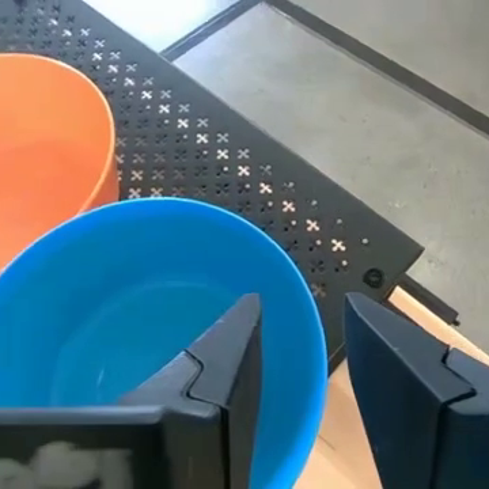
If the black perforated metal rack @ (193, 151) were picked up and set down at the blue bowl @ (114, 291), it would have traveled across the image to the left.
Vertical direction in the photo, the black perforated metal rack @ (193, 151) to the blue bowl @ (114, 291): down.
